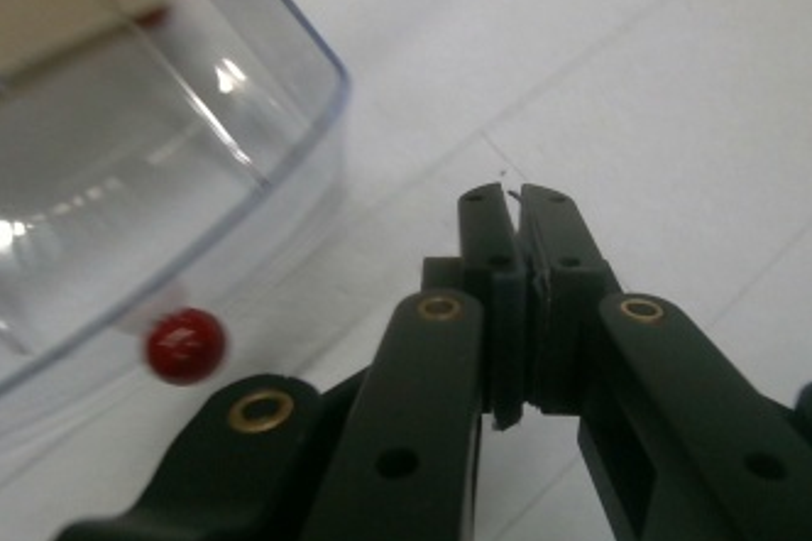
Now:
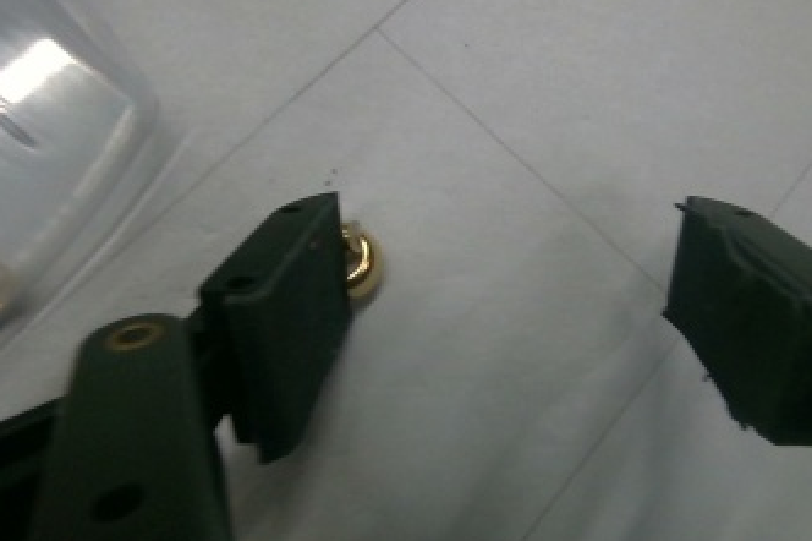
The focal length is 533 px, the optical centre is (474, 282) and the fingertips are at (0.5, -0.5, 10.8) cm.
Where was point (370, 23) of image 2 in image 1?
[477, 128]
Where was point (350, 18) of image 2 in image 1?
[465, 124]
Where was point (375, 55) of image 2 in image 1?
[479, 150]
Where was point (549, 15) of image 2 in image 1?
[599, 133]
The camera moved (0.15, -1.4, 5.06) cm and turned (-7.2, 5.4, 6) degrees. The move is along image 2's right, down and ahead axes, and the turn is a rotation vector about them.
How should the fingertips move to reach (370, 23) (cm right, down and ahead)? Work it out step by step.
In image 1: (477, 128)
Lens distortion: small
With the camera's turn undone = (477, 128) rotated by (7.2, -5.4, -6) degrees = (405, 55)
Shift in x = 405 - 370 = 35 px
Pixels from centre = 405 - 474 = -69 px
Depth = (focal length * move right - pixels from centre * move ahead) / shift = (533 * 0.15 - (-69) * 5.06) / 35 = (79.95 - (-349.14)) / 35 = 429.09 / 35 = 12.3 cm
Right of the camera = (x - centre x) * depth / focal length = (370 - 474) * 12.3 / 533 = -2.4 cm
Down from the camera = (y - centre y) * depth / focal length = (23 - 282) * 12.3 / 533 = -6.0 cm
Offset = (right, down, depth) - fingertips = (-2.4, -6.0, 12.3) - (0.5, -0.5, 10.8) = (-2.9, -5.5, 1.5) cm
If I closed now, would that point be between the fingertips? no
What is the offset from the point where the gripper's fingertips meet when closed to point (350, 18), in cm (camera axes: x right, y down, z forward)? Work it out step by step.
In image 1: (465, 124)
Lens distortion: small
With the camera's turn undone = (465, 124) rotated by (7.2, -5.4, -6) degrees = (392, 51)
Shift in x = 392 - 350 = 42 px
Pixels from centre = 392 - 474 = -82 px
Depth = (focal length * move right - pixels from centre * move ahead) / shift = (533 * 0.15 - (-82) * 5.06) / 42 = (79.95 - (-414.92)) / 42 = 494.87 / 42 = 11.8 cm
Right of the camera = (x - centre x) * depth / focal length = (350 - 474) * 11.8 / 533 = -2.7 cm
Down from the camera = (y - centre y) * depth / focal length = (18 - 282) * 11.8 / 533 = -5.8 cm
Offset = (right, down, depth) - fingertips = (-2.7, -5.8, 11.8) - (0.5, -0.5, 10.8) = (-3.2, -5.3, 1.0) cm
If I closed now, would that point be between the fingertips? no
